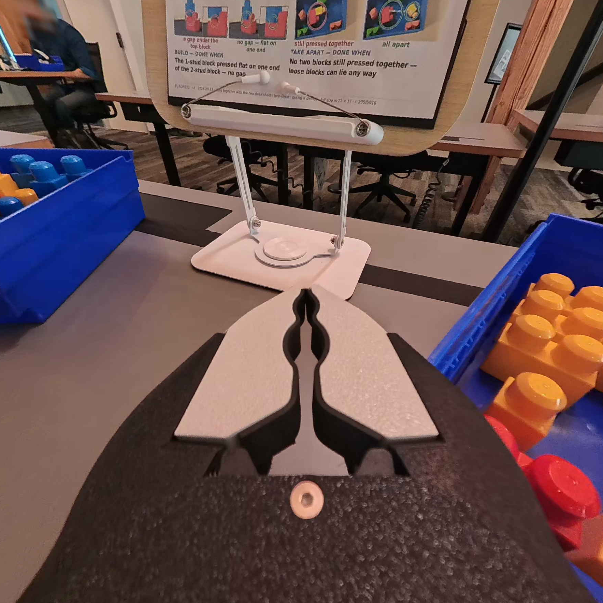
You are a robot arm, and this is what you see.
[request] Straight-line distance, the surface at (141, 130) to the surface at (37, 106)? Answer in m.
[reply] About 2.51m
[request] Is the surface at (359, 9) more in the foreground than the surface at (141, 130)?
[reply] Yes
[request] please estimate depth for the surface at (309, 458)
Answer in m.
[reply] About 0.19m
[request] If you measured from the camera, would the surface at (534, 30) or the surface at (37, 106) be closer?
[reply] The surface at (534, 30)
[request] Distance from camera: which is greater, the surface at (456, 127) or the surface at (67, 373)?
[reply] The surface at (456, 127)
